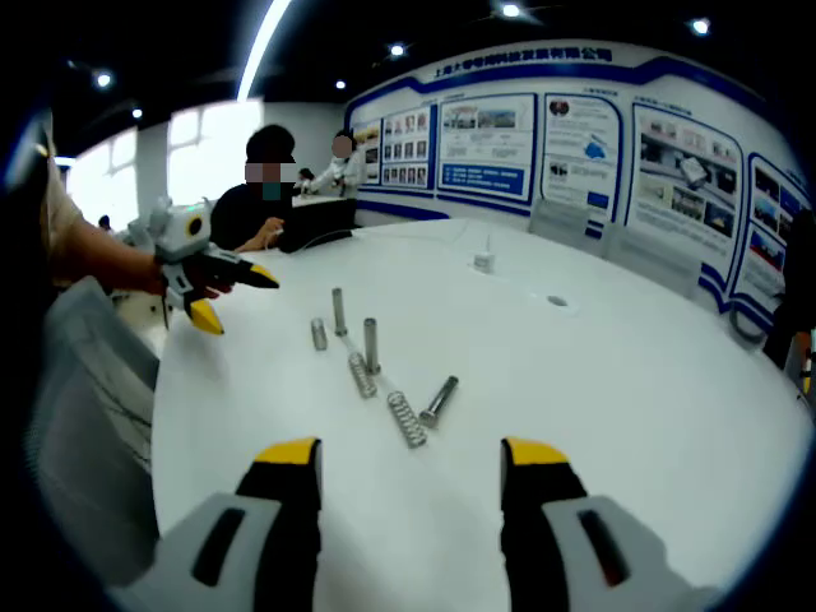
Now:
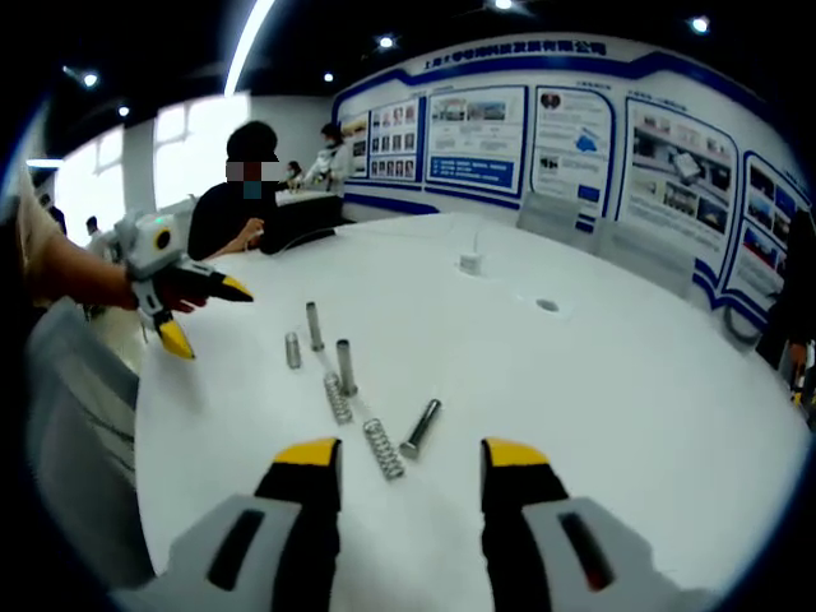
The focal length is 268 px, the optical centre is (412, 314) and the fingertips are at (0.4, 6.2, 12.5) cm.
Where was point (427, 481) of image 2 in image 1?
[446, 452]
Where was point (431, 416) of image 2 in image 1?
[449, 390]
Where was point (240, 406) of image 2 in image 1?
[266, 382]
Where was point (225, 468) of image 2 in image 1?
[243, 441]
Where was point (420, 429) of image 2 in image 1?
[439, 400]
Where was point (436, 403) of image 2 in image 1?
[453, 379]
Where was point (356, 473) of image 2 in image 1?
[377, 443]
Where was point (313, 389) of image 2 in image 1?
[338, 369]
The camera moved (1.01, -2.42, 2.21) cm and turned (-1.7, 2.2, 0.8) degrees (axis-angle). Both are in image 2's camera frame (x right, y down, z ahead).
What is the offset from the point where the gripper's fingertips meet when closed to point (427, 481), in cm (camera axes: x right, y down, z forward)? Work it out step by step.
Match in image 1: (446, 452)
Lens distortion: too large to triangulate
Depth ≈ 16.9 cm
Right of the camera ≈ 1.1 cm
Down from the camera ≈ 12.2 cm
Offset = (right, down, depth) - fingertips = (1.1, 12.2, 16.9) - (0.4, 6.2, 12.5) = (0.7, 6.0, 4.4) cm
Would the fingertips close on that exact spot? no
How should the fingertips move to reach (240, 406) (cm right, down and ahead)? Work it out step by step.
Match in image 1: (266, 382)
Lens distortion: too large to triangulate
Depth ≈ 20.9 cm
Right of the camera ≈ -16.6 cm
Down from the camera ≈ 8.8 cm
Offset = (right, down, depth) - fingertips = (-16.6, 8.8, 20.9) - (0.4, 6.2, 12.5) = (-17.0, 2.6, 8.4) cm
Would the fingertips close on that exact spot? no
